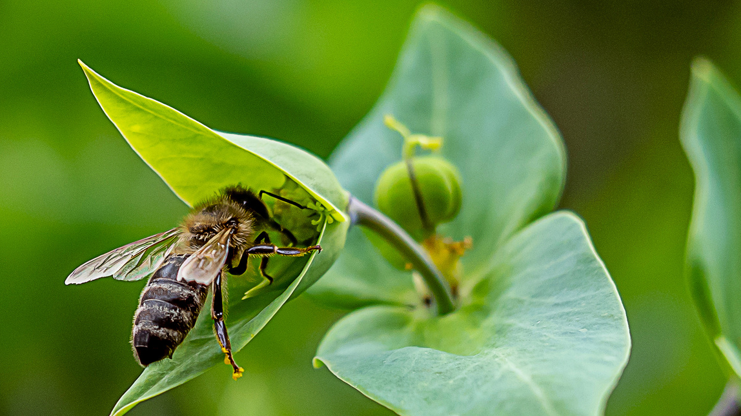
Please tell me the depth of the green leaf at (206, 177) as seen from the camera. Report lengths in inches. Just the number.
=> 3.4
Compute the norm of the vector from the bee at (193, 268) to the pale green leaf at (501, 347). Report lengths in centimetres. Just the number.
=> 2.0
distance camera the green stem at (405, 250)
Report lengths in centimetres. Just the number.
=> 8.4
